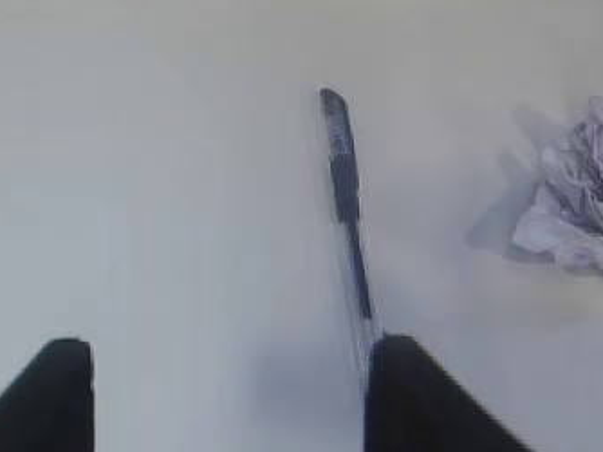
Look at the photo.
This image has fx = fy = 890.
Q: Tell me the sideways offset of the pen seen at [342, 188] relative to the end effector. Answer in cm.
A: right by 5.6 cm
Q: The pen seen at [342, 188] — depth, in cm?
A: 41.5 cm
